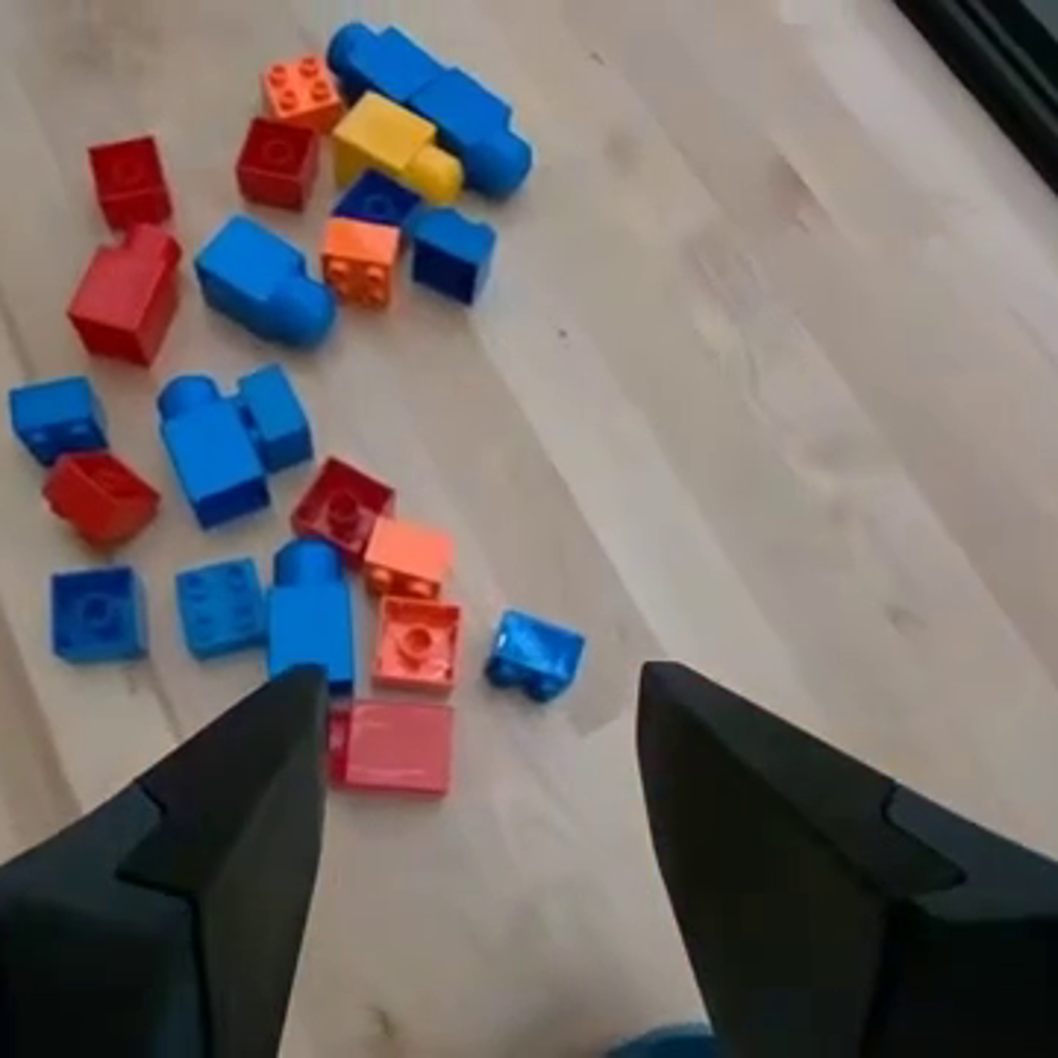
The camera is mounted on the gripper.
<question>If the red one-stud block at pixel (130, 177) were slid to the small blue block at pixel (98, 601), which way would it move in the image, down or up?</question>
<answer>down</answer>
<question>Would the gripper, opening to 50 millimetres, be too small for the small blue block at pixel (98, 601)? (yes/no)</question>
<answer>no</answer>
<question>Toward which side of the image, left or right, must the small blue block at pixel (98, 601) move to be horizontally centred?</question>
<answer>right</answer>
